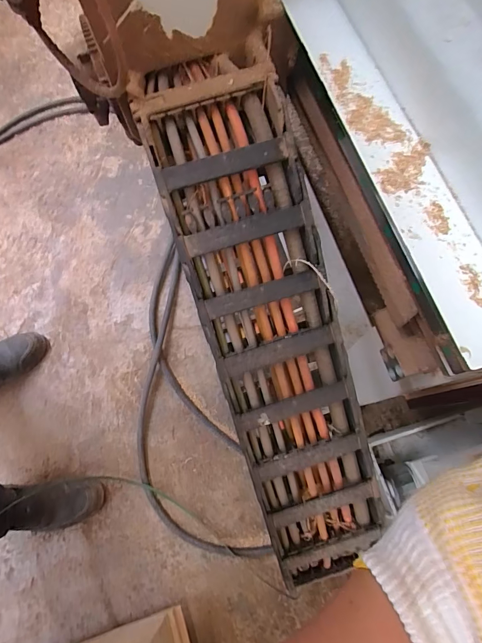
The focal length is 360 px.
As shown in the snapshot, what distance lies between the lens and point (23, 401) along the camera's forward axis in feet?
2.940

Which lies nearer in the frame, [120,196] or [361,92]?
[361,92]

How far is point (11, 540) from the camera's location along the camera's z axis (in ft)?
2.650

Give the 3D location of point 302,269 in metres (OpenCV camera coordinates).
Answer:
(0.067, -0.056, 0.391)

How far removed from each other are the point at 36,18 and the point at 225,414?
755 millimetres

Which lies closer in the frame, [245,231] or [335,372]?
[245,231]

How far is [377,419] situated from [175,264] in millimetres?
636

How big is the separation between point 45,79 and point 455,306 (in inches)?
57.92

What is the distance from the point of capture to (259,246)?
38.8 centimetres

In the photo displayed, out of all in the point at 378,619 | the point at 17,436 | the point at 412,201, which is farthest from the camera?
the point at 17,436

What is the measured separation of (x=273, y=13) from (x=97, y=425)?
2.785ft

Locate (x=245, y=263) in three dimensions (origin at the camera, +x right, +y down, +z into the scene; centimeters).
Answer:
(0.5, -6.4, 40.3)

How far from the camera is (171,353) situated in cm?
91.5

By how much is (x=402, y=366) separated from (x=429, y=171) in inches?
7.78

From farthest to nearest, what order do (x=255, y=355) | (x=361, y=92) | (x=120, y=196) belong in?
(x=120, y=196), (x=255, y=355), (x=361, y=92)

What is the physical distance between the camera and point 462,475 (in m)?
0.232

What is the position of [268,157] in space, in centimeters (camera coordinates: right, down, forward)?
(2.8, -16.3, 35.8)

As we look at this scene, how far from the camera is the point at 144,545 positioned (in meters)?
0.793

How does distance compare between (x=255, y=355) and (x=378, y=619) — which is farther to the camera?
(x=255, y=355)

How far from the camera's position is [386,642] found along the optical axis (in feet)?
0.630

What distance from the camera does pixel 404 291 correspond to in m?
0.366

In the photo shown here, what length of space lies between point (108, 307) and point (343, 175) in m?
0.742

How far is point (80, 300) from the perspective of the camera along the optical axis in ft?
3.208
